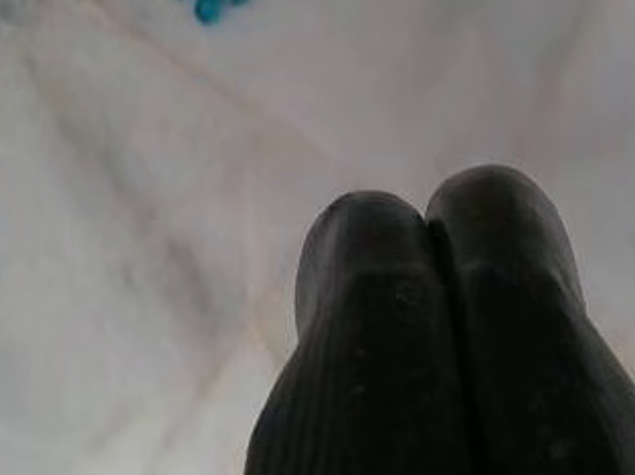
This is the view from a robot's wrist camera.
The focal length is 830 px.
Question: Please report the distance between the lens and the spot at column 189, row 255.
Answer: I'd estimate 68.0 centimeters.

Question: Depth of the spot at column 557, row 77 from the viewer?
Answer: Depth: 64.1 centimeters.

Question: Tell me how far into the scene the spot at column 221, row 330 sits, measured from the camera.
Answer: It's roughly 67.6 centimeters from the lens.

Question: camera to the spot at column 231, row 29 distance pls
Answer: Roughly 67.6 centimeters from the viewpoint.

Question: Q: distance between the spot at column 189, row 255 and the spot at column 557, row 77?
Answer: Roughly 32.9 centimeters in a straight line.

